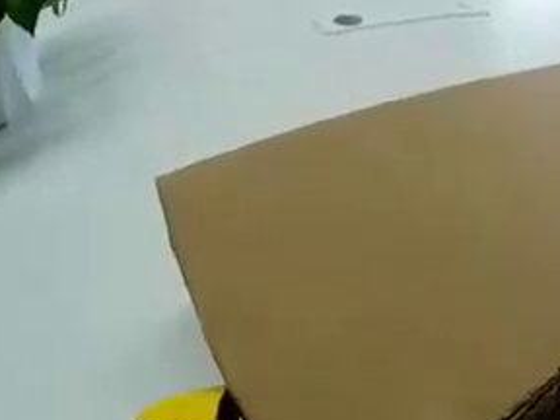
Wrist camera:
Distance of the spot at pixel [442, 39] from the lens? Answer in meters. 0.472 meters
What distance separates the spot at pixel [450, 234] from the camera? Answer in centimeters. 12.5 centimeters
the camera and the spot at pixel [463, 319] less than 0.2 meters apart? yes
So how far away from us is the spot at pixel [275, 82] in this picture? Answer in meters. 0.411 meters
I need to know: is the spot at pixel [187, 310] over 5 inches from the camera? yes
